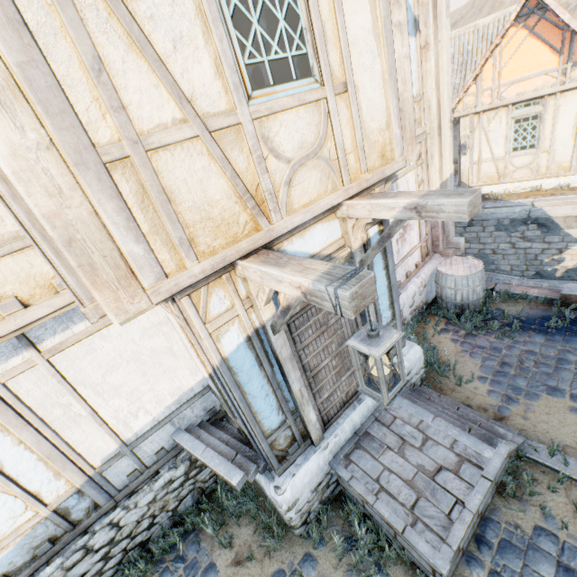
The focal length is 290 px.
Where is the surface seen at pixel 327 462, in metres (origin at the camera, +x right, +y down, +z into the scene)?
(0.55, 2.42, 4.02)

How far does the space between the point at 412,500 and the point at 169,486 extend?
3494mm

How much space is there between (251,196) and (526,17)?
13003 mm

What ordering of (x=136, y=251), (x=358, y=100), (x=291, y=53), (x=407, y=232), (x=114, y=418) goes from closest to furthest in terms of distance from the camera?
(x=136, y=251)
(x=291, y=53)
(x=358, y=100)
(x=114, y=418)
(x=407, y=232)

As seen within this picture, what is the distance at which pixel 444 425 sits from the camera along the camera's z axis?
402 cm

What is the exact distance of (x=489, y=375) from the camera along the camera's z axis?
529cm

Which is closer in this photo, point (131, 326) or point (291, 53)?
point (291, 53)

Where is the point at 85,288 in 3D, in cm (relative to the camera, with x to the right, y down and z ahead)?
(-151, 0, 214)

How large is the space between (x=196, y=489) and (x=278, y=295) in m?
3.86

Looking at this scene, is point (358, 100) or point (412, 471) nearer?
point (358, 100)

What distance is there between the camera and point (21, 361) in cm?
319

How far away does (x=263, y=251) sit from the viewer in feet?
8.59

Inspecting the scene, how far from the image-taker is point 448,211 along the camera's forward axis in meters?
2.44

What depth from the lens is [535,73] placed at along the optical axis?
9.77m

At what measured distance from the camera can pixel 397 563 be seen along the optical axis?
3537 millimetres

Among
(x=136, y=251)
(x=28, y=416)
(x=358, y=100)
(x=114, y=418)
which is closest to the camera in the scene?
(x=136, y=251)

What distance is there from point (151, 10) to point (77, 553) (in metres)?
5.96

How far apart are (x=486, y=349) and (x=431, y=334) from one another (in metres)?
1.07

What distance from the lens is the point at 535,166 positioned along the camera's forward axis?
11172mm

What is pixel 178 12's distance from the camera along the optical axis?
191cm

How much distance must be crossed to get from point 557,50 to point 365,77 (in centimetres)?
1130

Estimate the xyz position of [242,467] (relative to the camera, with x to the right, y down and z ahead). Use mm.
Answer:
(-590, 2320, 3740)

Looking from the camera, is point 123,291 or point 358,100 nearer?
point 123,291
